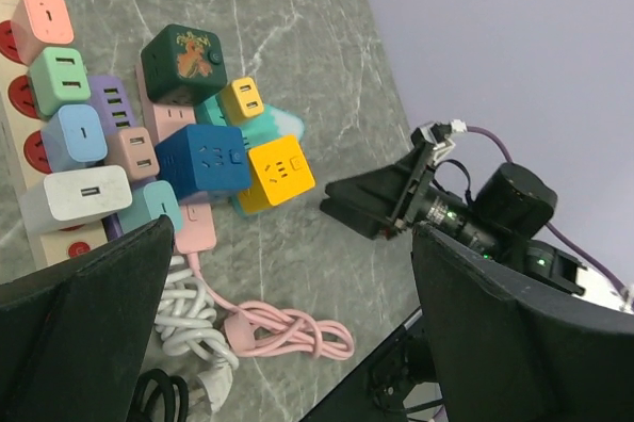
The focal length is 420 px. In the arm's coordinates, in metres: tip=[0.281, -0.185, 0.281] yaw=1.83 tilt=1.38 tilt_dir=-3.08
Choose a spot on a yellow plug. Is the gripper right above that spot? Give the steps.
Yellow plug: pixel (281, 173)
Going straight down, the gripper lands at: (53, 299)
Gap right in the picture: about 0.147 m
Gap up in the picture: about 0.128 m
Picture right, in the arm's axes = (cos(yaw), sin(yaw)) = (cos(1.83), sin(1.83)) = (-0.256, 0.967)
Picture up, in the arm's axes = (-sin(yaw), cos(yaw)) = (-0.967, -0.256)
Move = gap right * picture right + gap up * picture up = 0.147 * (-0.256, 0.967) + 0.128 * (-0.967, -0.256) = (-0.161, 0.109) m
Target = tip + move = (0.281, -0.185) + (-0.161, 0.109) = (0.120, -0.076) m
Length of the move = sqrt((-0.161)^2 + 0.109^2) = 0.194 m
Lined up (within 0.02 m)? 0.194 >= 0.02, so no
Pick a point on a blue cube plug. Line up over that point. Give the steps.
Blue cube plug: pixel (72, 138)
Going straight down, the gripper lands at: (53, 299)
Gap right in the picture: about -0.034 m (as if seen from straight overhead; perspective puts the point's pixel right of the landing spot)
Gap up in the picture: about 0.099 m
Picture right, in the arm's axes = (cos(yaw), sin(yaw)) = (cos(1.83), sin(1.83)) = (-0.256, 0.967)
Picture up, in the arm's axes = (-sin(yaw), cos(yaw)) = (-0.967, -0.256)
Move = gap right * picture right + gap up * picture up = -0.034 * (-0.256, 0.967) + 0.099 * (-0.967, -0.256) = (-0.087, -0.058) m
Target = tip + move = (0.281, -0.185) + (-0.087, -0.058) = (0.194, -0.243) m
Length of the move = sqrt((-0.087)^2 + (-0.058)^2) = 0.105 m
Lined up before moving (within 0.02 m)? 0.105 >= 0.02, so no
